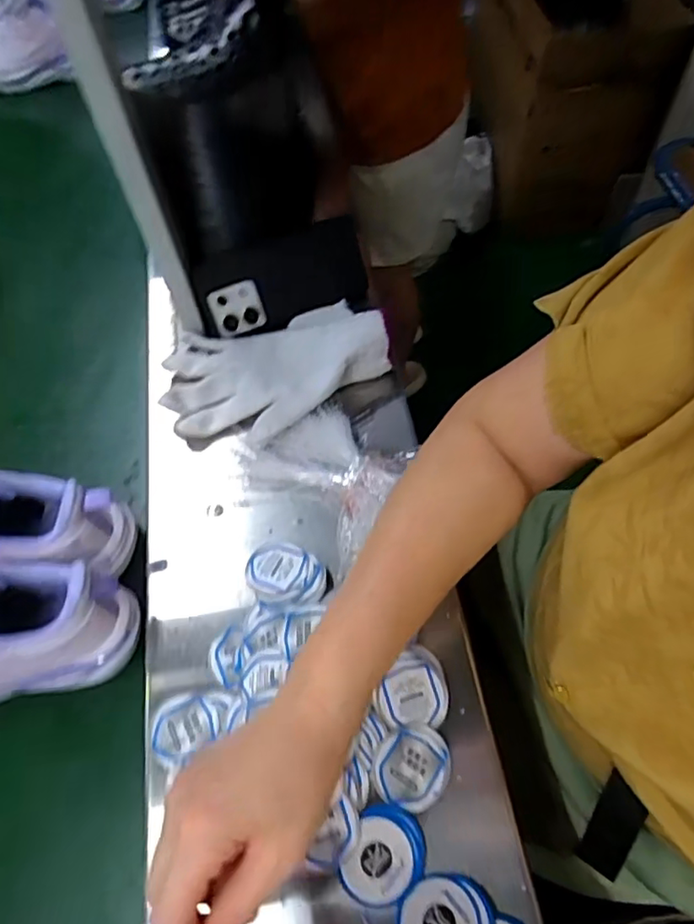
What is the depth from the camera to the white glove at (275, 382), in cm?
56.1
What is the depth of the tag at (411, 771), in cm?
40.1
